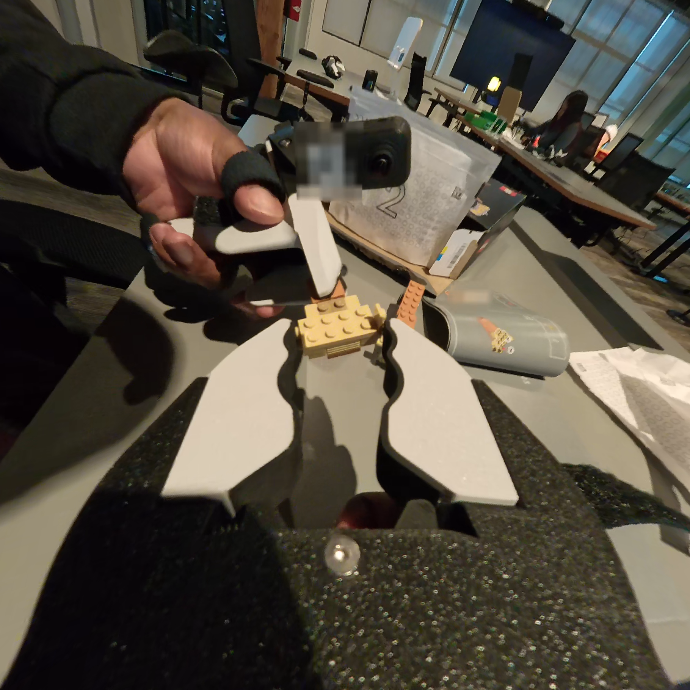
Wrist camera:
1. Need depth of pixel (345, 99) from the camera. (in m) Tell me briefly.
About 1.51 m from the camera.
2. Which is the more faraway one, pixel (599, 385) or pixel (238, 5)? Tell me briefly.
I think pixel (238, 5).
3. Tell me which of pixel (279, 440) and pixel (413, 87) sits nearer to the lens. Tell me briefly.
The nearer one is pixel (279, 440).
4. I want to know how far pixel (386, 527) is from the camera. (in m) Tell me briefly.
It's roughly 0.17 m from the lens.
